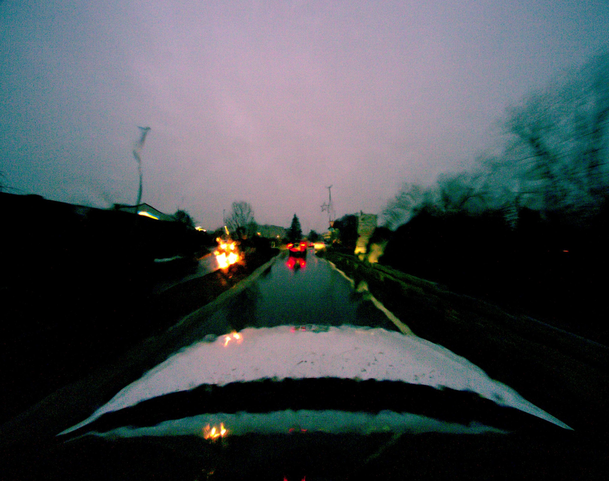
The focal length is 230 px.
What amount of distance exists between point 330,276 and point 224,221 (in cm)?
1833

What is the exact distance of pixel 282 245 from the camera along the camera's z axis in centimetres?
3744

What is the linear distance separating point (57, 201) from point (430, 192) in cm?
1932

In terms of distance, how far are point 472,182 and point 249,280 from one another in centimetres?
869

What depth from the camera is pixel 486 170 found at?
791 centimetres

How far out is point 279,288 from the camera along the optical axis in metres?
7.23

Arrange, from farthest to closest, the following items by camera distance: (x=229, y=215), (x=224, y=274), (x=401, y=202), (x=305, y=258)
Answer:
1. (x=305, y=258)
2. (x=401, y=202)
3. (x=229, y=215)
4. (x=224, y=274)

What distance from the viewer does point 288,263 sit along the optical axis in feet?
79.9

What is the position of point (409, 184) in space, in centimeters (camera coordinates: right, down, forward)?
(671, -359, 1524)

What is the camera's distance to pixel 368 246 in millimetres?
12858

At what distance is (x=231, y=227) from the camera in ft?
38.4

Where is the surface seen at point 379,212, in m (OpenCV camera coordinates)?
(4.87, -1.82, 15.67)

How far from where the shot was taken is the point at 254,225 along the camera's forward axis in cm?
1183

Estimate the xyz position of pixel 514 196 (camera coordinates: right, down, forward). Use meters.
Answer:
(7.32, -1.51, 8.13)

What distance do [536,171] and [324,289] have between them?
21780 millimetres

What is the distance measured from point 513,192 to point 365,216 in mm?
6231

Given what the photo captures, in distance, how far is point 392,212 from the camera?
51.7 ft

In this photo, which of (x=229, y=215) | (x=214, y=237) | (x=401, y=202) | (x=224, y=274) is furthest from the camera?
(x=214, y=237)

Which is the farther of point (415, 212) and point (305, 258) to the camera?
point (305, 258)

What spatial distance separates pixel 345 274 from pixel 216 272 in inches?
219

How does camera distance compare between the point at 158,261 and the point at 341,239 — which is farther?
the point at 341,239

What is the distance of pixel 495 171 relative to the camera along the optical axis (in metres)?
7.45

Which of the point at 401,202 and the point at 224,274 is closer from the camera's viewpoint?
the point at 224,274
